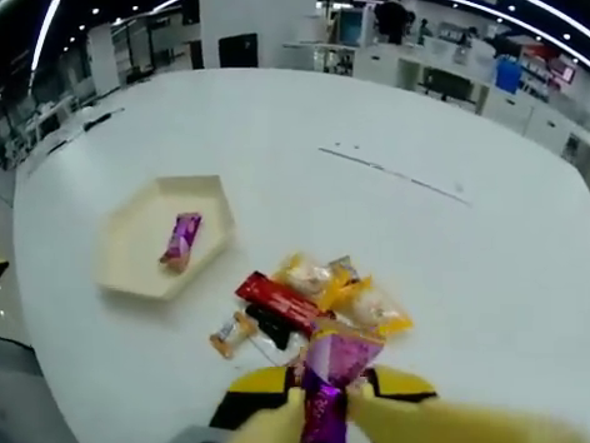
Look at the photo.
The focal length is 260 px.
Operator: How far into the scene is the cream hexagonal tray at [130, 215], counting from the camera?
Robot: 13.6 inches
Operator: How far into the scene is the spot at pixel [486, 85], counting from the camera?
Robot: 57.2 inches
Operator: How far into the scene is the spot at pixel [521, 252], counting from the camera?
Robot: 11.0 inches
